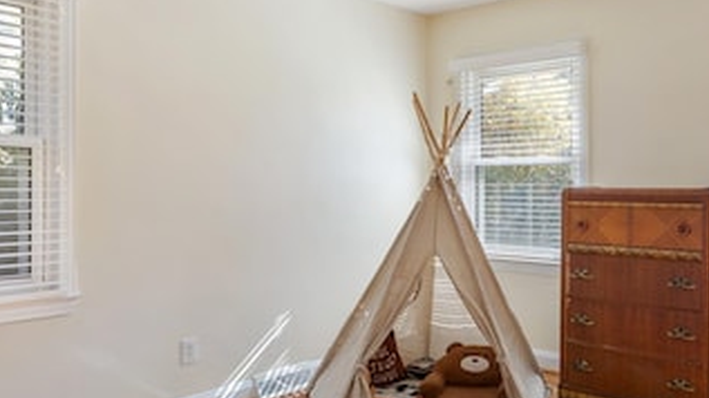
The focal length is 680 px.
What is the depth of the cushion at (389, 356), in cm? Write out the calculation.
Endpoints: (389, 331), (389, 385)
Real span ≈ 32.5 cm
Span in the image = 385 - 331 = 54 px
Depth = focal length * real span / span in the image = 680 * 32.5 / 54 = 409.3 cm
